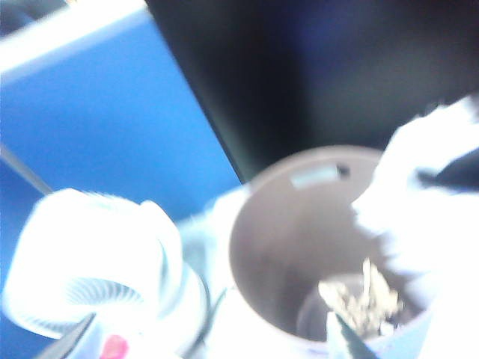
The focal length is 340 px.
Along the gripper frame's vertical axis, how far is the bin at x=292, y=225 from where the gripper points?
down 7.1 inches
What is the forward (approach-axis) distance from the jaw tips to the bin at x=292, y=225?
~11.3 inches
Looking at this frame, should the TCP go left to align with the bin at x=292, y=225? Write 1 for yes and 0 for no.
0
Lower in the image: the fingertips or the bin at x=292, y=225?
the fingertips
